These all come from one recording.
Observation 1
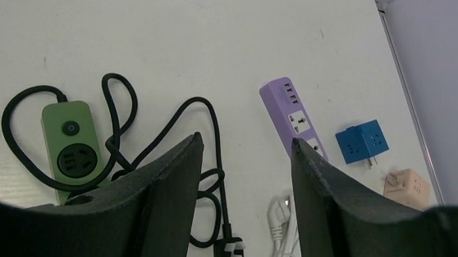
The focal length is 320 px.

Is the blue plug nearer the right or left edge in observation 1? right
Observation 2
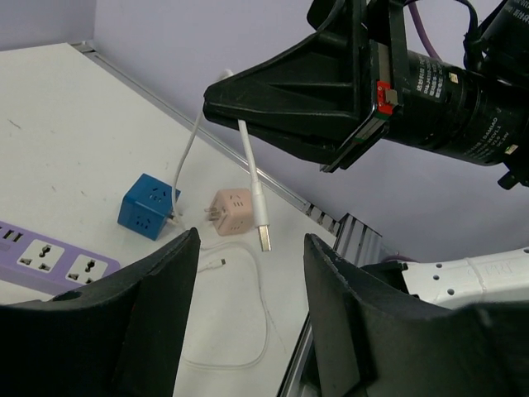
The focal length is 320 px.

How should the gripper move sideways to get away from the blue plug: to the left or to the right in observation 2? right
